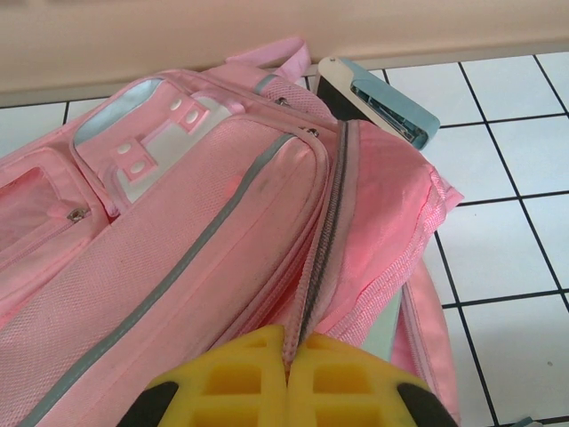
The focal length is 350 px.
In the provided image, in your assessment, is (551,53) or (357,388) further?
(551,53)

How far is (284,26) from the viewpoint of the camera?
42.2 centimetres

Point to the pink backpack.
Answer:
(205,223)

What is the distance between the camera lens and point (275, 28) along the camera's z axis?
423 mm

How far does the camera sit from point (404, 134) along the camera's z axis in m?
0.368

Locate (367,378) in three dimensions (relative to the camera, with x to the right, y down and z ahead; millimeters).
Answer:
(16, 31, 67)

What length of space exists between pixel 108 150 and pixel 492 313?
380 mm

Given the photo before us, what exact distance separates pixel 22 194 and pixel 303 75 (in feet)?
1.080

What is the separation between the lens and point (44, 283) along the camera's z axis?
26.6cm

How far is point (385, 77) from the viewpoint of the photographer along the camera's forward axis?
1.461 feet

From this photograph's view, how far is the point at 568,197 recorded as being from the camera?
1.211 ft

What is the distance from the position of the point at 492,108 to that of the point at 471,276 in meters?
0.216

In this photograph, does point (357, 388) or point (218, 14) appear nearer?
point (357, 388)

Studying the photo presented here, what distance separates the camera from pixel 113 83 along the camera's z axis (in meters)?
0.455

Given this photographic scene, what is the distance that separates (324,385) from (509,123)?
0.450 meters

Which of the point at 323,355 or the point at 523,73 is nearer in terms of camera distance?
the point at 323,355

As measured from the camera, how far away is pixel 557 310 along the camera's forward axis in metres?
0.321

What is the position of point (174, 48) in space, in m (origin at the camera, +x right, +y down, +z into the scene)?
(-0.134, -0.207, 0.432)
